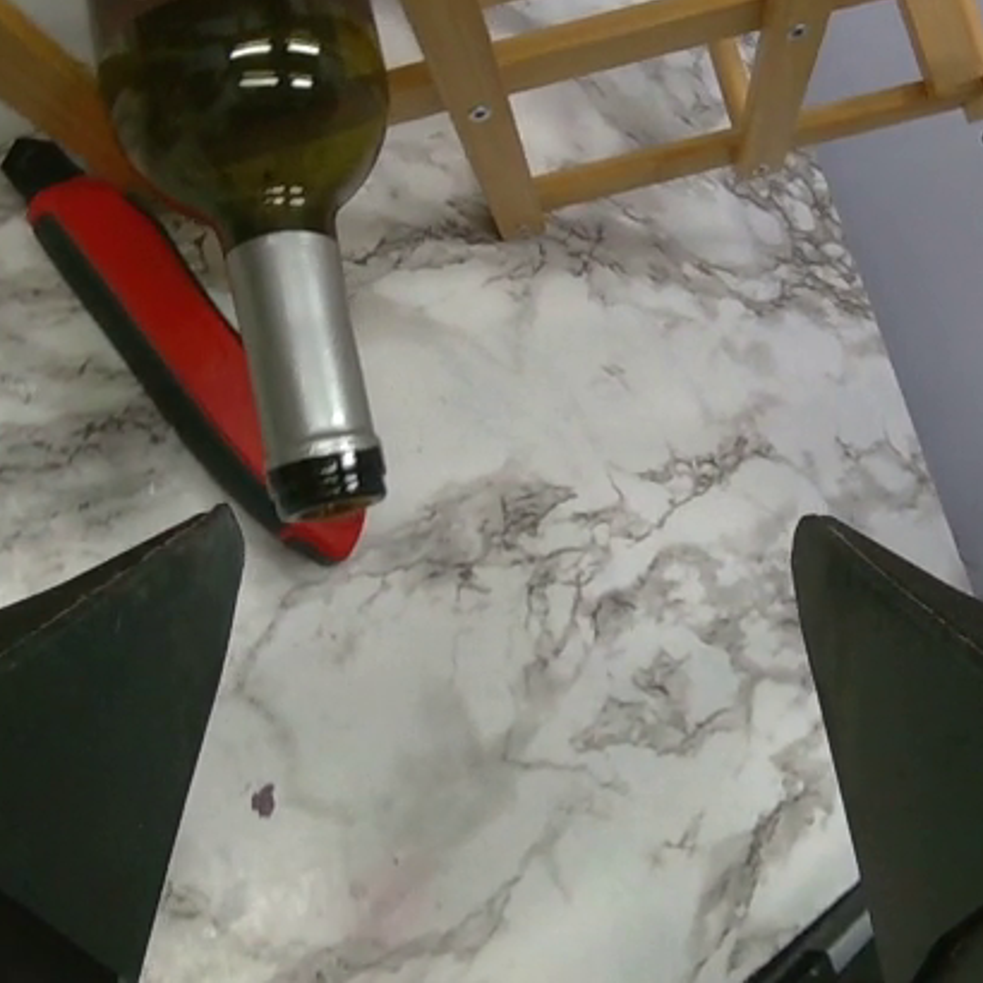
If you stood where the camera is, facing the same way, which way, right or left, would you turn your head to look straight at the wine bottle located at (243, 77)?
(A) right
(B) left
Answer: (B)
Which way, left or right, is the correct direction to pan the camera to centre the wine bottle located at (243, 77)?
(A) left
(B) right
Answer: (A)
